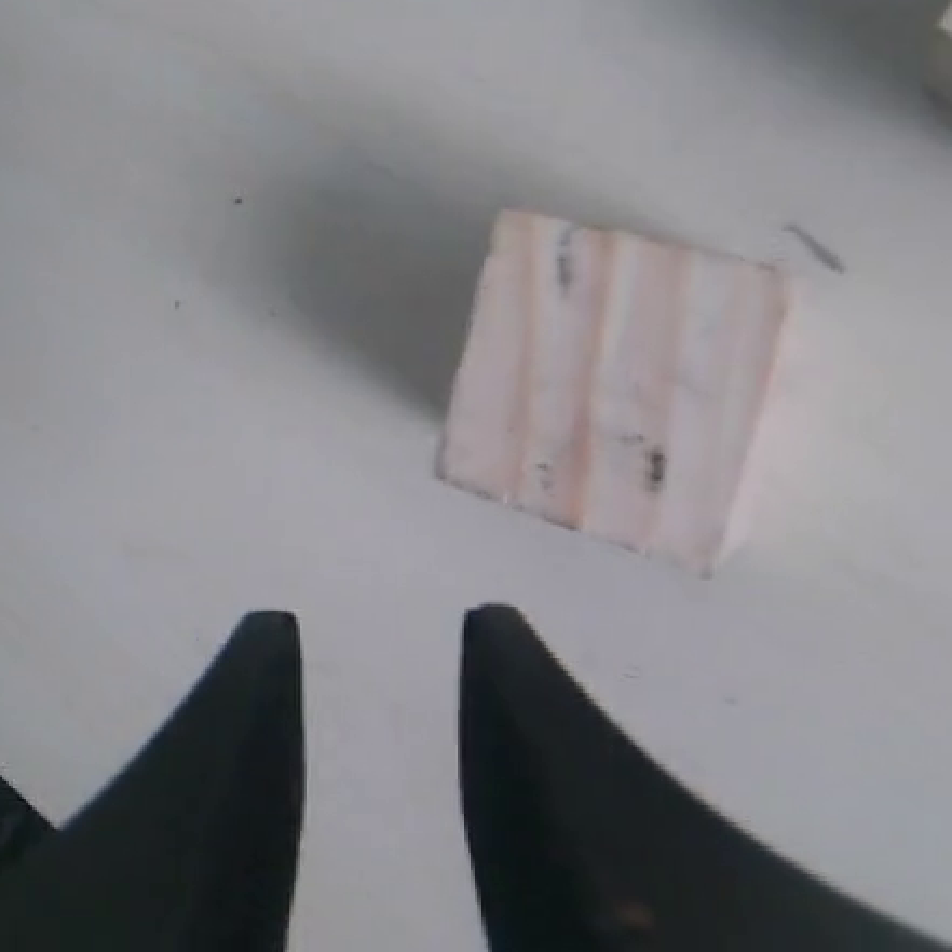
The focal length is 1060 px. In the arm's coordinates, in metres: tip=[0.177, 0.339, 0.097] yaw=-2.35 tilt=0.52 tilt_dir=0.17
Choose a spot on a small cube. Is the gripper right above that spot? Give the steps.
Small cube: at (618, 359)
Where the gripper would land: (593, 525)
Gap right in the image ≈ 0.013 m
Gap up in the image ≈ 0.037 m
Image right, in the arm's axes = (cos(yaw), sin(yaw)) = (cos(-2.35), sin(-2.35)) = (-0.703, -0.711)
Image up, in the arm's axes = (-sin(yaw), cos(yaw)) = (0.711, -0.703)
Move = gap right × image right + gap up × image up = 0.013 × (-0.703, -0.711) + 0.037 × (0.711, -0.703) = (0.017, -0.035) m
New position = tip + move = (0.177, 0.339) + (0.017, -0.035) = (0.194, 0.304) m
Distance to move = √(0.017² + (-0.035)²) = 0.039 m
Lined up (within 0.02 m)? 0.039 ≥ 0.02, so no
